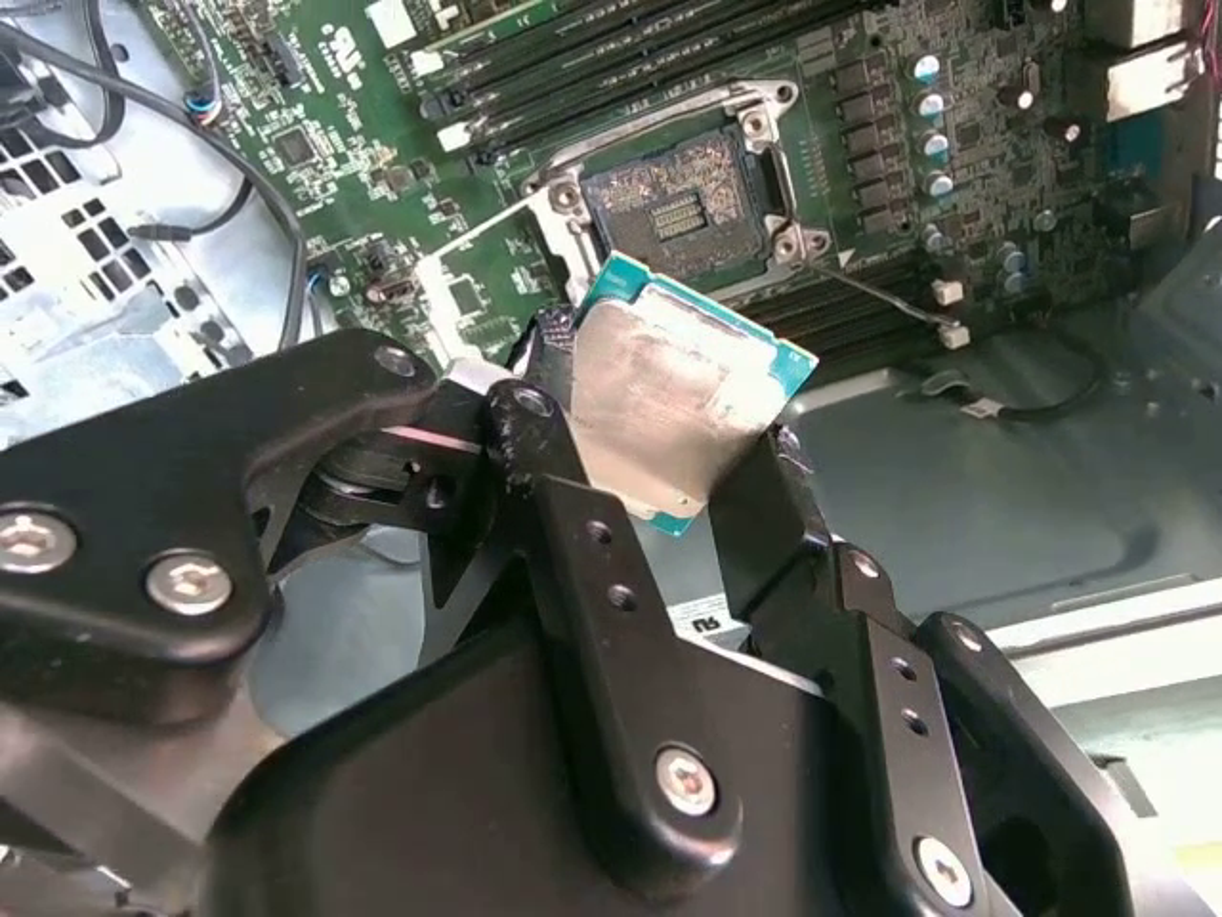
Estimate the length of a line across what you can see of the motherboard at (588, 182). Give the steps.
Physical span ~ 31.1 cm
Opposite edges: (277, 182), (1144, 182)
Span in the image = 1144 - 277 = 867 px
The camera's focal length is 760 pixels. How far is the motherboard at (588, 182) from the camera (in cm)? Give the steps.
Depth = focal length * physical span / span in the image = 760 * 31.1 / 867 = 27.3 cm
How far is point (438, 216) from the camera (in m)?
0.284
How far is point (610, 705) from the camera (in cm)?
6.5
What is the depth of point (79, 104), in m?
0.277
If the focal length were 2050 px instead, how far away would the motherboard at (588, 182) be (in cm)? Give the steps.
Depth = focal length * physical span / span in the image = 2050 * 31.1 / 867 = 73.5 cm
